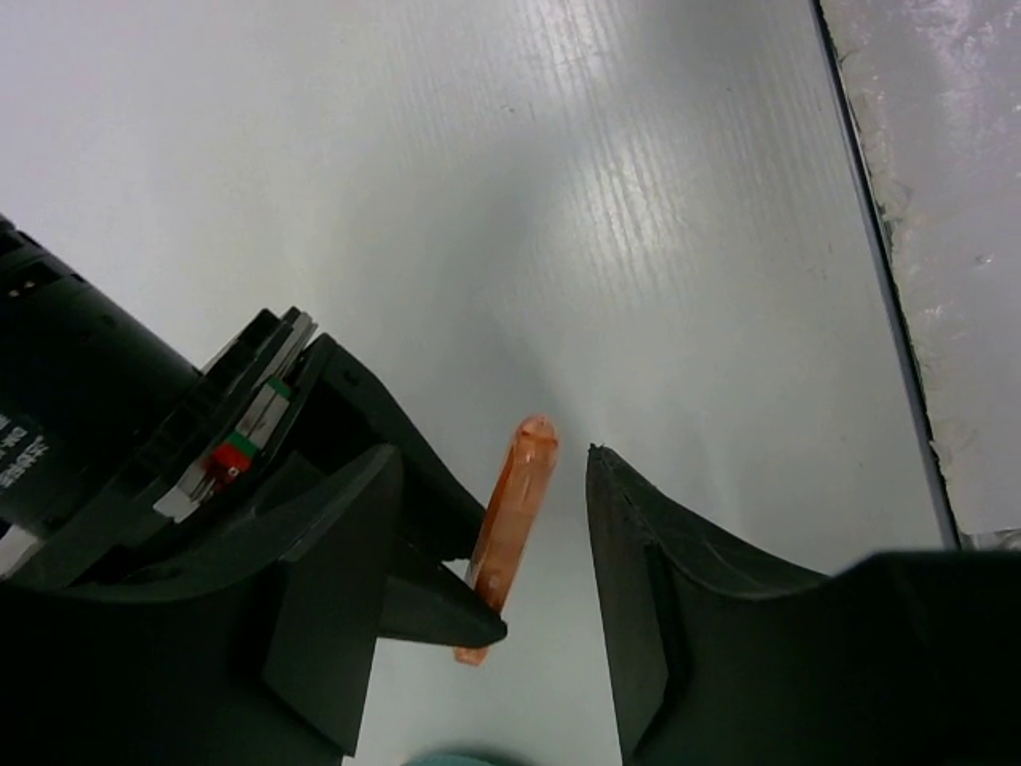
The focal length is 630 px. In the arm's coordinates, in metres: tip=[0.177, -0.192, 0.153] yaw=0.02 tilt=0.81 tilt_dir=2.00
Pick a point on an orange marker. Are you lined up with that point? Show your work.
Orange marker: pixel (530, 463)
Spot straight below the gripper: (627, 379)
Offset right in the picture: about -0.008 m
Offset up in the picture: about -0.014 m
Picture right, in the arm's axes = (cos(yaw), sin(yaw)) = (cos(0.02), sin(0.02)) = (1.000, 0.020)
Picture up, in the arm's axes = (-sin(yaw), cos(yaw)) = (-0.020, 1.000)
Move = offset right * picture right + offset up * picture up = -0.008 * (1.000, 0.020) + (-0.014) * (-0.020, 1.000) = (-0.008, -0.014) m
New position = tip + move = (0.177, -0.192) + (-0.008, -0.014) = (0.169, -0.206) m
Distance to move = sqrt((-0.008)^2 + (-0.014)^2) = 0.016 m
Lined up (within 0.02 m)? 0.016 < 0.02, so yes
